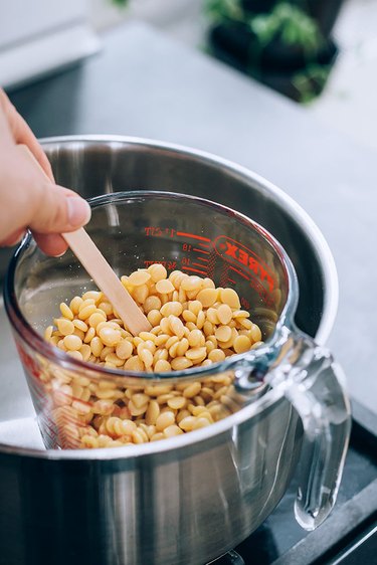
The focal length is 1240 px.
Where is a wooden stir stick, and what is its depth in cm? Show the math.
Position in the image: (102, 271)
Edge pixels: (19, 145), (140, 330)
Apparent size = √((140 − 19)² + (330 − 145)²) = 221 px
Physical size ≈ 8.6 cm
Distance = focal length × physical size ÷ apparent size = 1240 × 8.6 ÷ 221 = 48.3 cm
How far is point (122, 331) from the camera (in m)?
0.492
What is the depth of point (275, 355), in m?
0.427
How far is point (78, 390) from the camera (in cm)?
44.3
